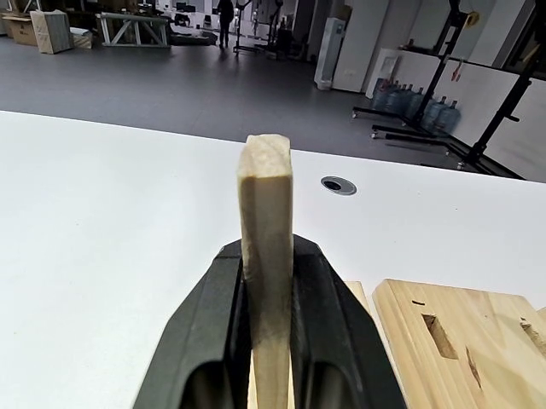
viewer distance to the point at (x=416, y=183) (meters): 0.454
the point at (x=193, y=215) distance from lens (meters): 0.296
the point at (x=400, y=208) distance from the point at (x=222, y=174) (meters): 0.267
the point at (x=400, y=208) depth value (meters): 0.379
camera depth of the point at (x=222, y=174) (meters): 0.380
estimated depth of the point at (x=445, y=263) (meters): 0.296
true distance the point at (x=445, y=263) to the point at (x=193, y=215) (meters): 0.294
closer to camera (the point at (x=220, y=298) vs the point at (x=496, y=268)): point at (x=220, y=298)
